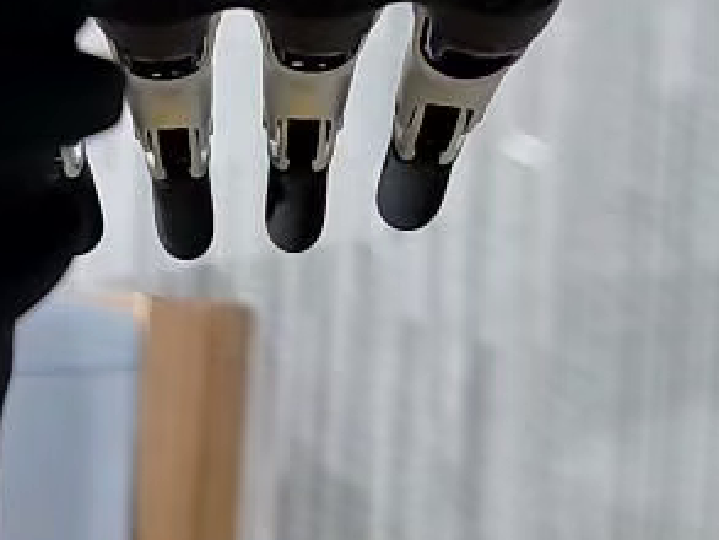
* **depth at the spot at x=636, y=411:** 59.3 cm.
* **measured depth of the spot at x=582, y=391:** 62.4 cm.
* **the spot at x=499, y=1 depth from viewpoint:** 9.5 cm.
* **the spot at x=658, y=283 observed depth:** 59.4 cm.
